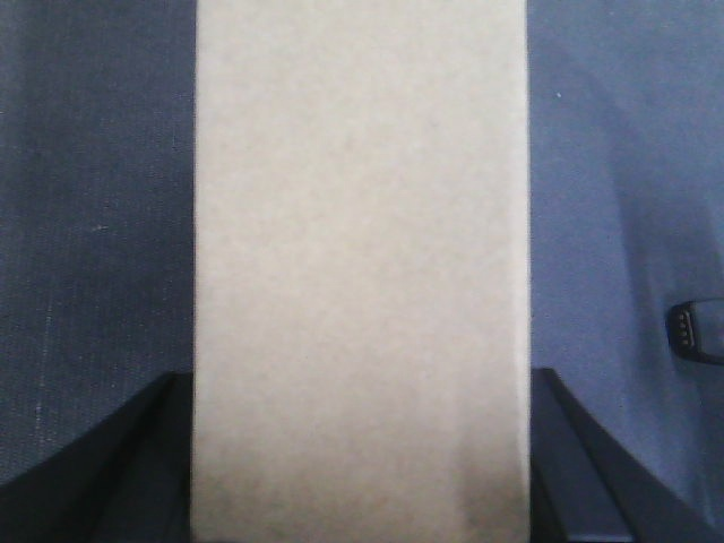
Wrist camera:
- Is it the case that point column 113, row 121 is closer to the camera than point column 649, row 273?
- Yes.
- Quick one: depth of point column 178, row 364, in m? Tell me briefly.
- 0.285m.
- Would you say point column 292, row 457 sits under 0.1m away from the camera?
- Yes.
- How far away from the viewer does point column 174, row 98 sit, in m? Answer in a sentence.
- It's about 0.321m away.
- Give me the direct distance from point column 649, row 273 to point column 292, row 457. (in m) Tell me briefly.
- 0.452m
- Of point column 558, row 102 and point column 370, row 345, is the latter farther from the camera?
- No.
- Measure the straight-line distance from point column 370, row 345 to point column 174, row 98. (in m) Tell me briefly.
- Close to 0.283m.
- Roughly how far is point column 113, row 121 from point column 178, row 364 in the actual scene, in m? Tell me briefly.
- Just about 0.135m.
